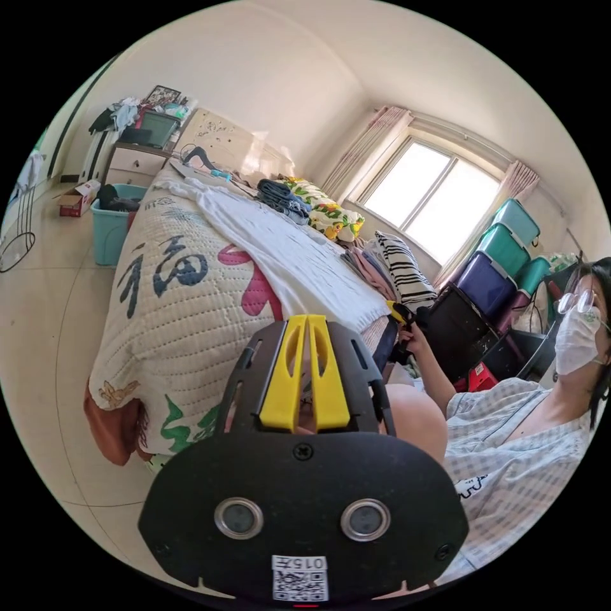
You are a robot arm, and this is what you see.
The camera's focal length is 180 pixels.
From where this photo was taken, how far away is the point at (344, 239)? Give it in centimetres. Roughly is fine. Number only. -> 174
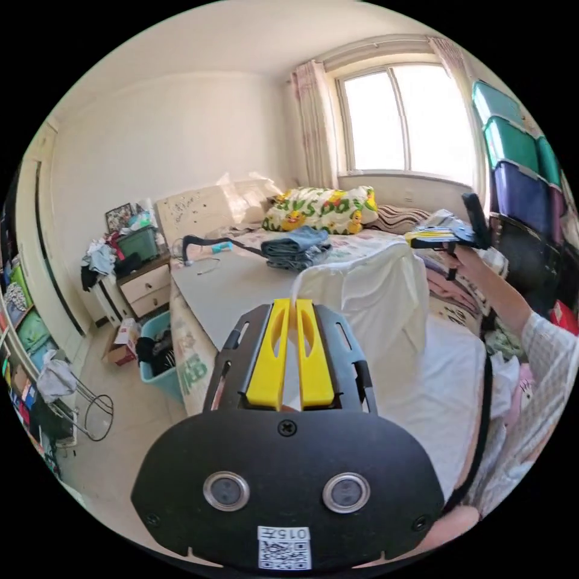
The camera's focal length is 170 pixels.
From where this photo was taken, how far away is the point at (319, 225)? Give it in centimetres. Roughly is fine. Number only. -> 138
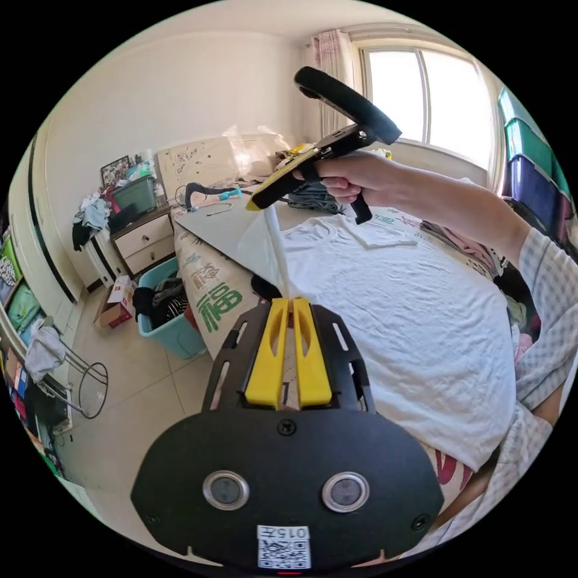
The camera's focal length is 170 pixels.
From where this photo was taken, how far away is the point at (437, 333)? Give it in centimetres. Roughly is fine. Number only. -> 23
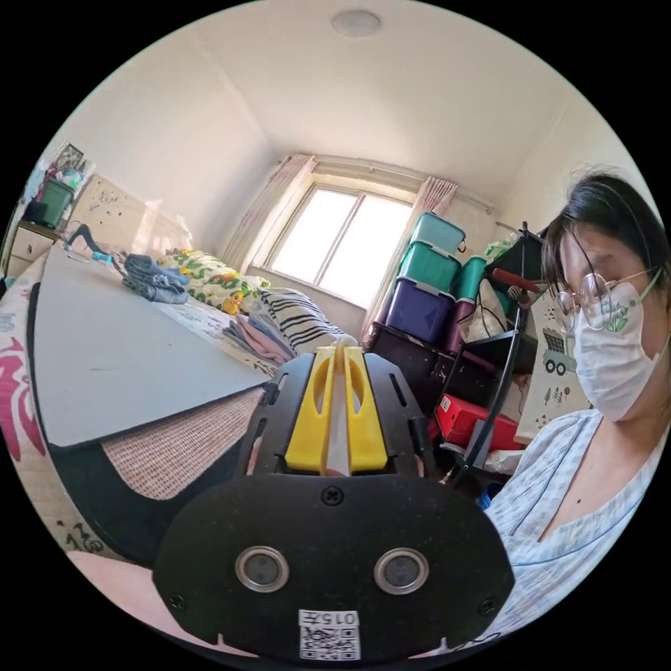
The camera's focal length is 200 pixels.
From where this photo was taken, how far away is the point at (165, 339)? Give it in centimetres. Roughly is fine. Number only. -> 36
